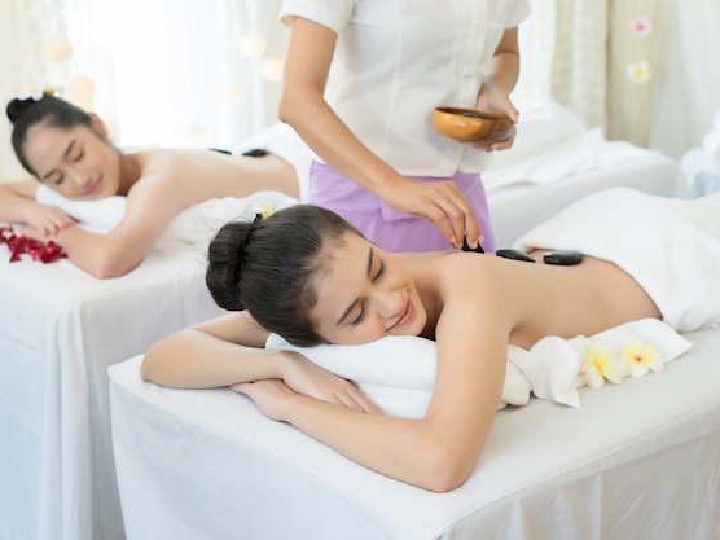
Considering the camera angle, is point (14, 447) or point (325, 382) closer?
point (325, 382)

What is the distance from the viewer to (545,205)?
9.17 feet

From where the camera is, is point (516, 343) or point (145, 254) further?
point (145, 254)

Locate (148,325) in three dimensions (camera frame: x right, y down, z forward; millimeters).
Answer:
(-450, 118, 2075)

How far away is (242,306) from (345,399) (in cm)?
19

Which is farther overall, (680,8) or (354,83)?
(680,8)

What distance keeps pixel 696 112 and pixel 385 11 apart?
2669 millimetres

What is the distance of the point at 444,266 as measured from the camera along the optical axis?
56.7 inches

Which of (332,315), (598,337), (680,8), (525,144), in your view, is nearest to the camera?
(332,315)

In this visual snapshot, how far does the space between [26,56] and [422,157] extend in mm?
1492

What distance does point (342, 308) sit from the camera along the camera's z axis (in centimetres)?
130

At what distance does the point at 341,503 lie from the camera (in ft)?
3.90

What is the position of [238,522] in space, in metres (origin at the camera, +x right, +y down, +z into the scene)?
(-0.17, 0.35, 1.35)

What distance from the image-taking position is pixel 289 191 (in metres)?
2.63

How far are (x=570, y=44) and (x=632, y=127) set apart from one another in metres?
0.43

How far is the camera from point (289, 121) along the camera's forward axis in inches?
61.8

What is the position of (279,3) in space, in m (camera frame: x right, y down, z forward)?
(-0.27, -0.90, 3.29)

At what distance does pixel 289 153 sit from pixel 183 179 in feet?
1.44

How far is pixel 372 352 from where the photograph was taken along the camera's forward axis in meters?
1.33

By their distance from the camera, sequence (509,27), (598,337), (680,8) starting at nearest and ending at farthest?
(598,337)
(509,27)
(680,8)

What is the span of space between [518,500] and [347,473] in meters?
0.21

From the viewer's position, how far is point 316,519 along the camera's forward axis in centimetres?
122

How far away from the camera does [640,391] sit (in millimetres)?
1441
